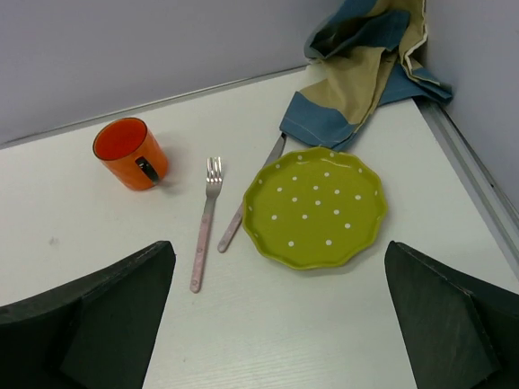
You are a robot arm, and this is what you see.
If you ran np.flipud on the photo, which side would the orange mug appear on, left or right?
Left.
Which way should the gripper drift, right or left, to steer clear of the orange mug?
Right.
